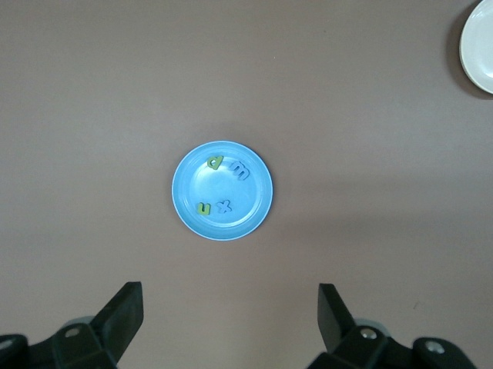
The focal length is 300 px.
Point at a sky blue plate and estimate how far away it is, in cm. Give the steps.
Location: (221, 187)
Edges: (172, 190), (272, 190)
Apparent size = 272 - 172 = 100 px
Real size ≈ 19.9 cm
Depth = focal length * real size / apparent size = 300 * 19.9 / 100 = 59.7 cm
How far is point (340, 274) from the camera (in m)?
0.634
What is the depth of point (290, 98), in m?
0.596
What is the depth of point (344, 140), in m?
0.604
